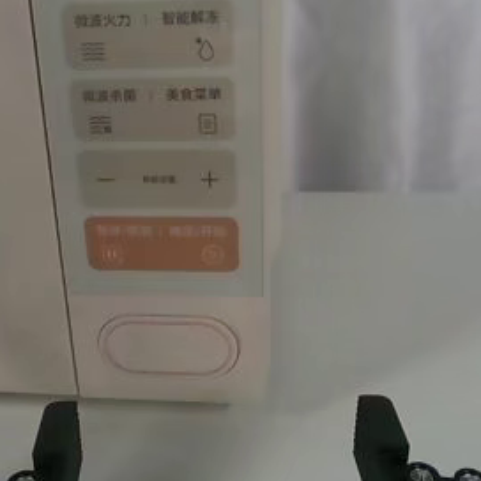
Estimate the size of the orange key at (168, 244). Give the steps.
Real span ≈ 5.9 cm
Endpoints: (87, 244), (239, 244)
Apparent span = 239 − 87 = 152 px
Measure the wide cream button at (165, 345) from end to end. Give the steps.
Real span ≈ 5.7 cm
Endpoints: (99, 345), (237, 345)
Apparent span = 237 − 99 = 138 px
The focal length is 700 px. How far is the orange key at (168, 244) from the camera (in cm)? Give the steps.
Depth = focal length × real span ÷ apparent span = 700 × 5.9 ÷ 152 = 27.2 cm
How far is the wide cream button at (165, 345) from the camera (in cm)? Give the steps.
Depth = focal length × real span ÷ apparent span = 700 × 5.7 ÷ 138 = 28.9 cm
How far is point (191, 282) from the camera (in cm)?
27.2
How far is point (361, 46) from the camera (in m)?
0.58
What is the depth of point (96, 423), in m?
0.30
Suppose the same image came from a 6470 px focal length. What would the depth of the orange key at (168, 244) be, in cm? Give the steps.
Depth = focal length × real span ÷ apparent span = 6470 × 5.9 ÷ 152 = 251.1 cm
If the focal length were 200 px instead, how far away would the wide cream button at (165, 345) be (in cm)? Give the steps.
Depth = focal length × real span ÷ apparent span = 200 × 5.7 ÷ 138 = 8.3 cm
